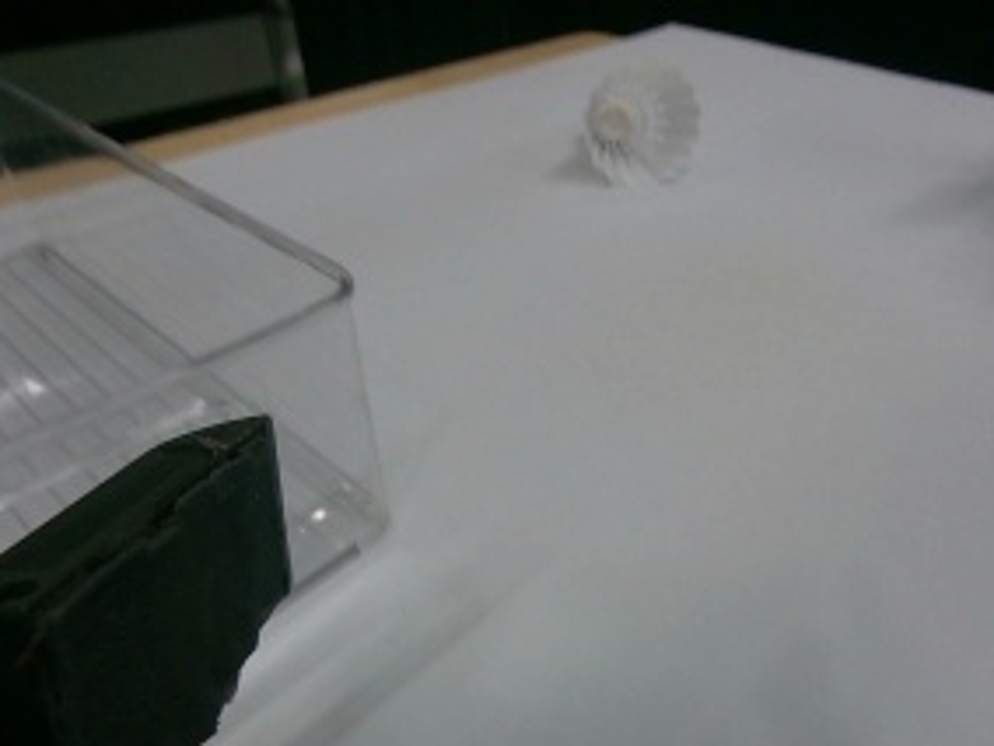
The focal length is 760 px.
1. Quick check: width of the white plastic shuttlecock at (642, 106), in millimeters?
I'd put it at 59 mm.
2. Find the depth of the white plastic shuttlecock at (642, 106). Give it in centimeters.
The white plastic shuttlecock at (642, 106) sits about 40.5 cm away.
